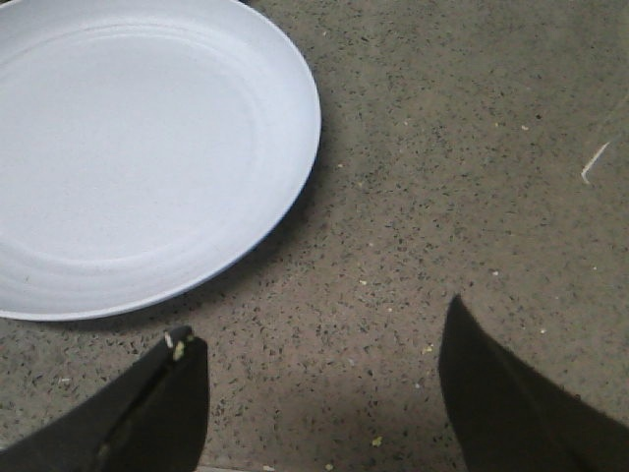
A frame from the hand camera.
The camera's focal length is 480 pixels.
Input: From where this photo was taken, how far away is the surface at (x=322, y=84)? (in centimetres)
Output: It's about 31.5 cm away.
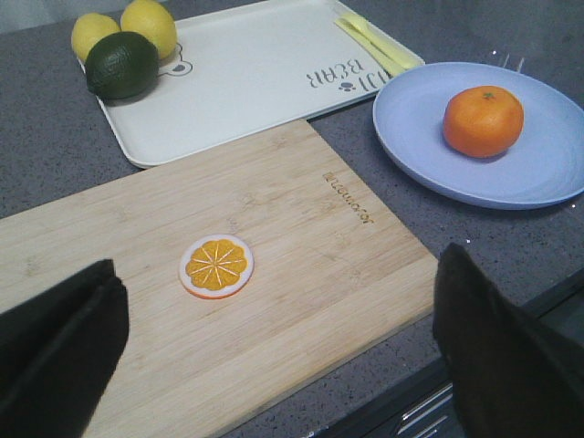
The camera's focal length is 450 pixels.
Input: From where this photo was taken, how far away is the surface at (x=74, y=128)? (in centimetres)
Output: It's about 48.2 cm away.
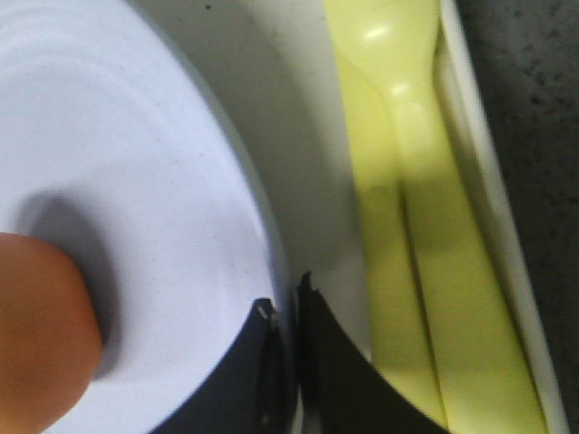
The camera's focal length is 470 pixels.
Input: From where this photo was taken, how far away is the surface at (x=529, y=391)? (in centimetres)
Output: It's about 10.9 cm away.
